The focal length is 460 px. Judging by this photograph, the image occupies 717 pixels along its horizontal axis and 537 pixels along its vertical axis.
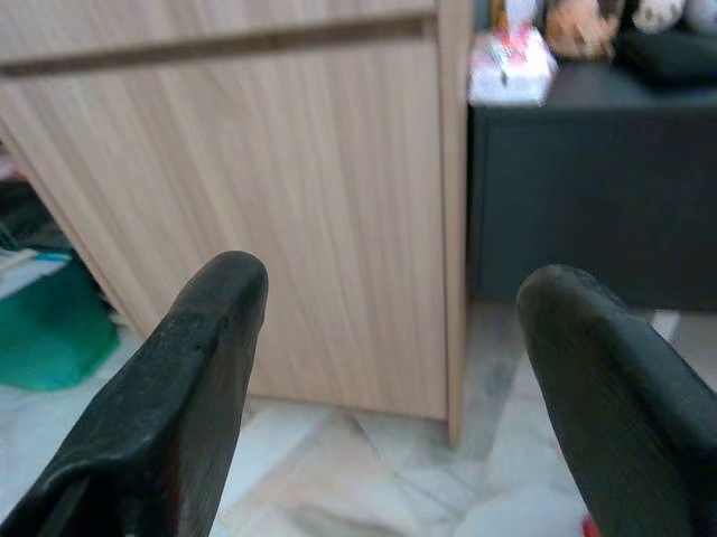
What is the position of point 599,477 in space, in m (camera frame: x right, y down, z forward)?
(0.039, 0.035, 0.073)

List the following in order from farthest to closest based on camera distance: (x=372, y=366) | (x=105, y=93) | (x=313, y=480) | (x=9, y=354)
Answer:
(x=9, y=354) > (x=313, y=480) > (x=372, y=366) > (x=105, y=93)

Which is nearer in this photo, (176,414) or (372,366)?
(176,414)

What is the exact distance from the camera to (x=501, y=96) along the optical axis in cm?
58.0

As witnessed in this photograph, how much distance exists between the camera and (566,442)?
0.278 ft

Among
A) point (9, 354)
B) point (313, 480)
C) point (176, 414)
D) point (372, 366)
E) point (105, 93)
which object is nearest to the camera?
point (176, 414)

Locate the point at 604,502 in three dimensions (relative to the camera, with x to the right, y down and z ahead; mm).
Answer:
(40, 39, 72)

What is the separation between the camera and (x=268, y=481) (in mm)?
814

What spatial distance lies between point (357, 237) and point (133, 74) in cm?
30.7

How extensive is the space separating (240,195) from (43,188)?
31.2cm

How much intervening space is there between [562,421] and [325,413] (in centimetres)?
86.9

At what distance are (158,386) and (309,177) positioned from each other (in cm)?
47.7

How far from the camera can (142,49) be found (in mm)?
467

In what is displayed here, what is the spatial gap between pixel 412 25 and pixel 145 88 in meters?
0.30

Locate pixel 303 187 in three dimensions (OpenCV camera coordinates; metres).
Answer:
(-0.066, -0.093, 0.531)

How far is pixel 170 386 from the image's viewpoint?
5.9cm

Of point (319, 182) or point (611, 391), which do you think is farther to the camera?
point (319, 182)

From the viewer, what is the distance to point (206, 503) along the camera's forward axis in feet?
0.23

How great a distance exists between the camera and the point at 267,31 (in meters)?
0.42

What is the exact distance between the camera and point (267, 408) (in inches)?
36.59

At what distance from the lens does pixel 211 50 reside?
450 millimetres

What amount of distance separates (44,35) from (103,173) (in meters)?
0.17

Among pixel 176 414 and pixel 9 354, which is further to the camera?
pixel 9 354
